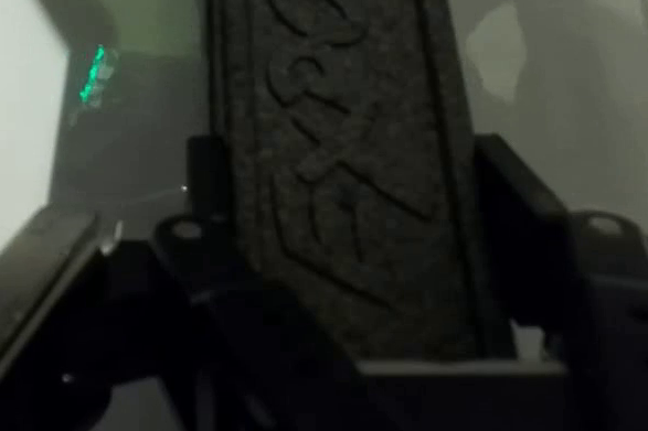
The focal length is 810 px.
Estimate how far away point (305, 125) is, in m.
0.154
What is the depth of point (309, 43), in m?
0.161
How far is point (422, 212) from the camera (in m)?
0.148
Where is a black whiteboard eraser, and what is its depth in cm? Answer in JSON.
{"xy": [341, 83], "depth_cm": 15.8}
